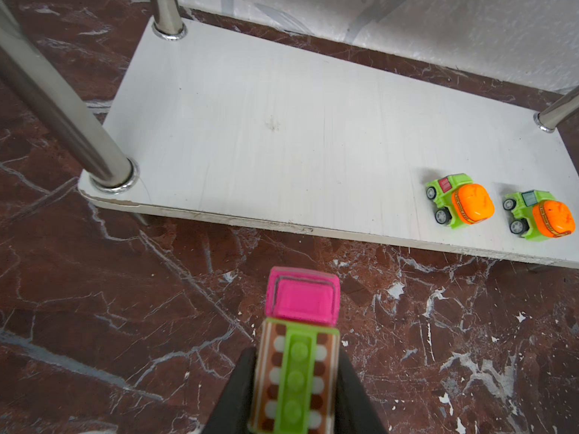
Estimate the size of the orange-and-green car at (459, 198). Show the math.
Physical size ≈ 4.2 cm
Endpoints: (451, 175), (468, 224)
Apparent size = sqrt((468 - 451)^2 + (224 - 175)^2) = 52 px
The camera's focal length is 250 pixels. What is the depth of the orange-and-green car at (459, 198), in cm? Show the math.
Distance from the camera = focal length * physical size / apparent size = 250 * 4.2 / 52 = 20.2 cm
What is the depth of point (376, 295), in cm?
26.2
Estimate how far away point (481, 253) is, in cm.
23.8
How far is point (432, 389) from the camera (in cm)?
23.9
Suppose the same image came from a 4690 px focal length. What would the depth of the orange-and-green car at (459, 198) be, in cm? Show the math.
Distance from the camera = focal length * physical size / apparent size = 4690 * 4.2 / 52 = 378.8 cm
